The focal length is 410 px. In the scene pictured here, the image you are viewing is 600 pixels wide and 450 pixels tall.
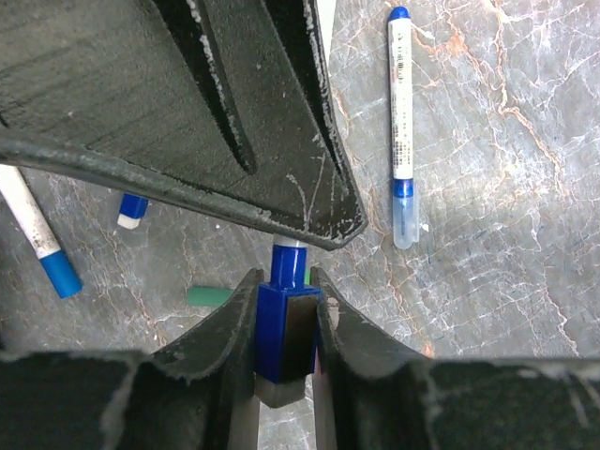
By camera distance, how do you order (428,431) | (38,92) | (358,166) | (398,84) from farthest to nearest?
(358,166)
(398,84)
(38,92)
(428,431)

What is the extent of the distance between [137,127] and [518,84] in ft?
0.748

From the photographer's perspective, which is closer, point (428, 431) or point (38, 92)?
point (428, 431)

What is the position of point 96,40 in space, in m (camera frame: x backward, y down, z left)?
(-0.065, -0.030, 0.033)

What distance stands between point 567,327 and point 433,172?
0.437 ft

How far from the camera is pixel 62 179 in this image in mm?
266

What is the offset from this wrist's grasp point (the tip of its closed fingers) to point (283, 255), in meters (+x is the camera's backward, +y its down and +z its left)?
(0.042, -0.011, -0.001)

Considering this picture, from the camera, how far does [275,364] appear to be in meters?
0.071

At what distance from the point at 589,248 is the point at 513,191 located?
0.194 ft

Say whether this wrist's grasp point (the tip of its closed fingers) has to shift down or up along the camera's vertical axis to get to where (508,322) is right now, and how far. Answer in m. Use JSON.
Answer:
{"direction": "down", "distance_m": 0.044}

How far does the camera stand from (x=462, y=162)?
242 mm

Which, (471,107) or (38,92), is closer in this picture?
(38,92)

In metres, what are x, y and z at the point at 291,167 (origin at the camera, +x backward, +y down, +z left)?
(-0.090, -0.013, 0.002)

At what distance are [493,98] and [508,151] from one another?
3.2cm

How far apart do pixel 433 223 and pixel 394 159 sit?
0.049 m

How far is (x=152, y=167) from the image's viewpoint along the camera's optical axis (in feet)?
0.238

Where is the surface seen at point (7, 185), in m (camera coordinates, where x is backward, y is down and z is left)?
(-0.257, -0.026, 0.190)

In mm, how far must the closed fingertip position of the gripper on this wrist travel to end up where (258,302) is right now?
43

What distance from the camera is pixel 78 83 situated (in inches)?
2.51

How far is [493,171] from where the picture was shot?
241 mm

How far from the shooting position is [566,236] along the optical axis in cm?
24.6

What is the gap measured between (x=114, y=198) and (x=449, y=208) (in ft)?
0.704

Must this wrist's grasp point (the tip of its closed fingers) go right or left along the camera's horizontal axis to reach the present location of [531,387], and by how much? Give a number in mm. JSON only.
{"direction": "right", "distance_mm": 24}

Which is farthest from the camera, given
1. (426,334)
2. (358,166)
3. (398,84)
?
(426,334)

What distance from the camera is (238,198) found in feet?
0.275

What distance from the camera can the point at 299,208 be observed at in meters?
0.093

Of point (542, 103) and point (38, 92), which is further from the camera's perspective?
point (542, 103)
